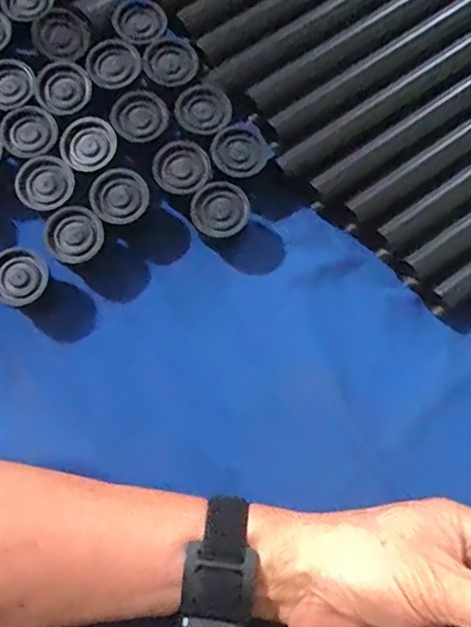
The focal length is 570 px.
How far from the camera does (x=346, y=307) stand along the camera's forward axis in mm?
373

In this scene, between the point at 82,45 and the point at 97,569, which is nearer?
the point at 97,569

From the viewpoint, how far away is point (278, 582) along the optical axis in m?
0.279

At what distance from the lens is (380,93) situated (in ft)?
1.280

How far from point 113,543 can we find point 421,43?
37.8 centimetres

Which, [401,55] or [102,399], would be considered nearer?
[102,399]

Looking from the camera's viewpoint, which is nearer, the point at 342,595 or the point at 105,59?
the point at 342,595

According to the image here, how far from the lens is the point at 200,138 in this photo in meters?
0.357

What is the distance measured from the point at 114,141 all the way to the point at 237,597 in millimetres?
268

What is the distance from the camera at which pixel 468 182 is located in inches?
15.06

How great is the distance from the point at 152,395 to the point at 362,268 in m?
0.159

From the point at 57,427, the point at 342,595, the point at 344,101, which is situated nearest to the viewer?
the point at 342,595

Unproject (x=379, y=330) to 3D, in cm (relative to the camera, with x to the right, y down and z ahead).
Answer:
(9.1, 1.1, 37.1)

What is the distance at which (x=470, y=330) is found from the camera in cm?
37.1

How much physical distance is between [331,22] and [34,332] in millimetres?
292

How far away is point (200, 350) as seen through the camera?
36.6 centimetres

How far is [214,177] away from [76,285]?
0.360 feet

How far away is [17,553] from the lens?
0.857 ft

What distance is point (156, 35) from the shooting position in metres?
0.369

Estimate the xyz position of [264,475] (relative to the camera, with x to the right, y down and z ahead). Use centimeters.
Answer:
(1.7, 9.9, 35.0)

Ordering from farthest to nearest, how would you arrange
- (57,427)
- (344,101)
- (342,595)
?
(344,101) → (57,427) → (342,595)

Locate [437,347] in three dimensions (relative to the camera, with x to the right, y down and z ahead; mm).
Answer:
(127, 22, 370)

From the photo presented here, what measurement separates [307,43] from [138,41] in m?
0.115
